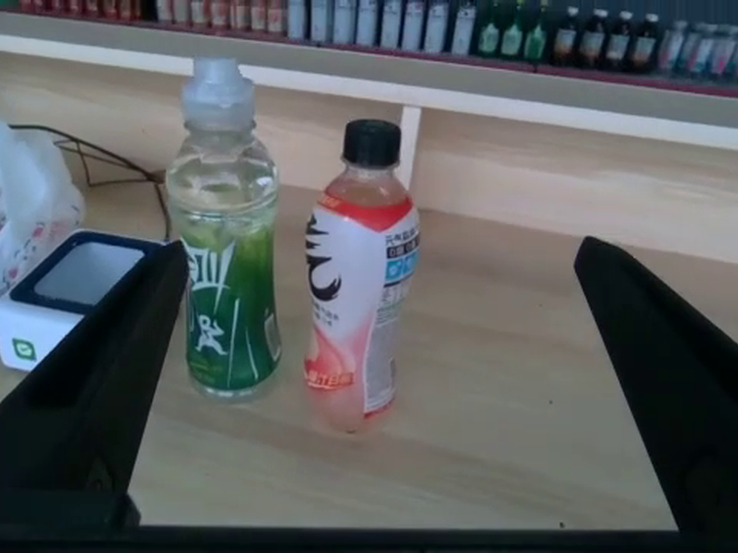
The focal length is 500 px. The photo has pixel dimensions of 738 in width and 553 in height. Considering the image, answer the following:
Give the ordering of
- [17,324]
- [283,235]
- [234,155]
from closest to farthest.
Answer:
[234,155]
[17,324]
[283,235]

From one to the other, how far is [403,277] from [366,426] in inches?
5.03

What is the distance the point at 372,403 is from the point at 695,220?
0.457 m

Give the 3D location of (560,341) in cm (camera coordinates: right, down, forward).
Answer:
(17.0, 5.8, 45.8)

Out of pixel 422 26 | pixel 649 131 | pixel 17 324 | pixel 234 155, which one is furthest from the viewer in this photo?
pixel 422 26

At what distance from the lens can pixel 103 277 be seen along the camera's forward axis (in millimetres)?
382

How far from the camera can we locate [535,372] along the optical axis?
42.4 centimetres

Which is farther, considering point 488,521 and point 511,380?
point 511,380

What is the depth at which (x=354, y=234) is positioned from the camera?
0.256 meters

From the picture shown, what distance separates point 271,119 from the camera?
639mm

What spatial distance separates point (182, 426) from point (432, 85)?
1.215 feet

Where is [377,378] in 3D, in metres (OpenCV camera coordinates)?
(0.005, 0.065, 0.322)

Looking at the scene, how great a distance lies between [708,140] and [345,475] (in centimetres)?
40.0

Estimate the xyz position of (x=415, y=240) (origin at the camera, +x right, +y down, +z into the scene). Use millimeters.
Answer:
(25, -19, 269)

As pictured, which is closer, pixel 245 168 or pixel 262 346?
pixel 245 168

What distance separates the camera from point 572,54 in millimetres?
789

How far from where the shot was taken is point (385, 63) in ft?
1.787

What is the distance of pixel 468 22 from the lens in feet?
2.643

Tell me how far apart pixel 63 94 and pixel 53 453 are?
2.603ft

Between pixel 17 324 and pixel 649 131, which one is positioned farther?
pixel 649 131

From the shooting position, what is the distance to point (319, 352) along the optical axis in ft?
1.045

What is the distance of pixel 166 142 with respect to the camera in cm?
69.8

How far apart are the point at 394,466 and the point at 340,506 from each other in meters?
0.046
